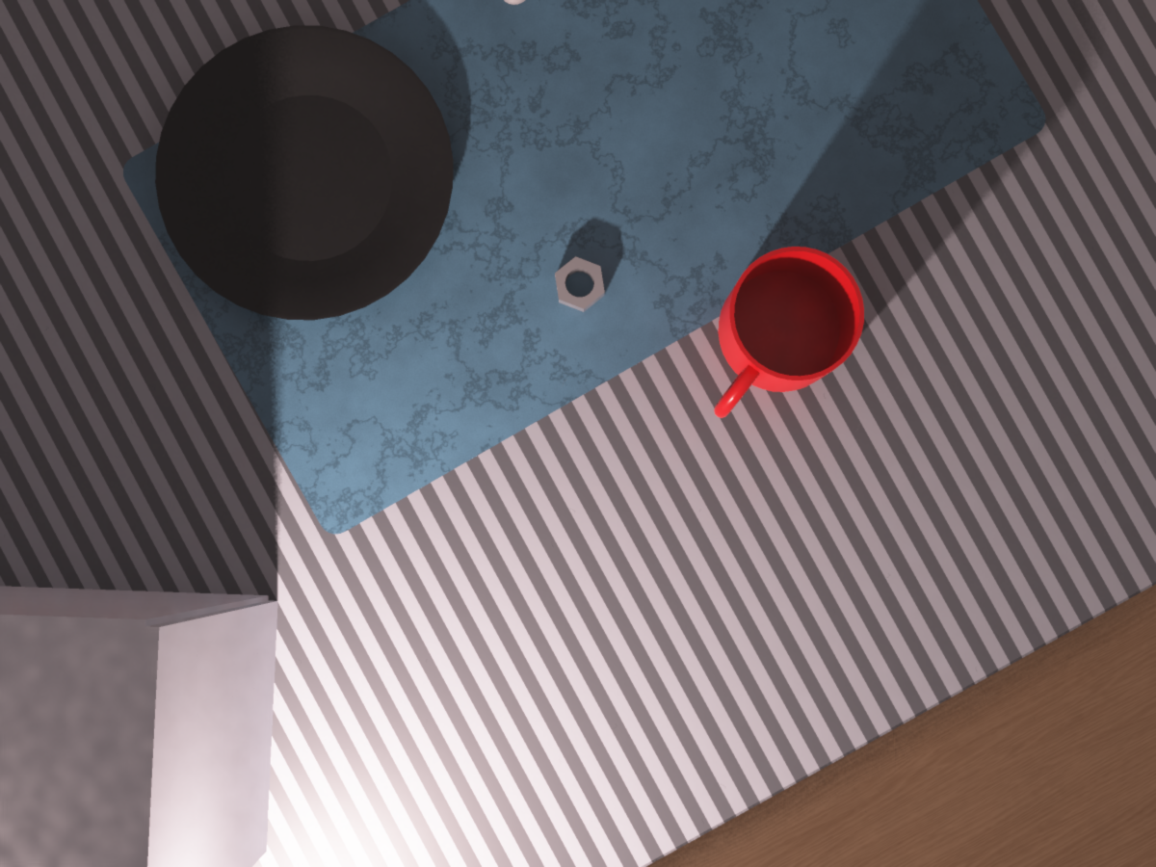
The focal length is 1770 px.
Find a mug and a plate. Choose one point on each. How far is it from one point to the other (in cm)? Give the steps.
Mug: pixel (788, 322), depth ≈ 124.0 cm
Plate: pixel (303, 172), depth ≈ 124.5 cm
Gap across the image ≈ 35.5 cm
Depth gap = 124.5 - 124.0 = 0.5 cm
Distance = √(gap across the image² + depth gap²) = √(35.5² + 0.5²) = 35.5 cm
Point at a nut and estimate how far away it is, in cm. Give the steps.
Position in the image: (583, 268)
Edge pixels: (575, 256), (583, 311)
Span in the image = √((583 - 575)² + (311 - 256)²) = 56 px
True span ≈ 3.8 cm
Depth = focal length · true span / span in the image = 1770 · 3.8 / 56 = 120.1 cm
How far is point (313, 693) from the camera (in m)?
1.23
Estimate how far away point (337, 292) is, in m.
1.23
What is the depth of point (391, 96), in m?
1.24
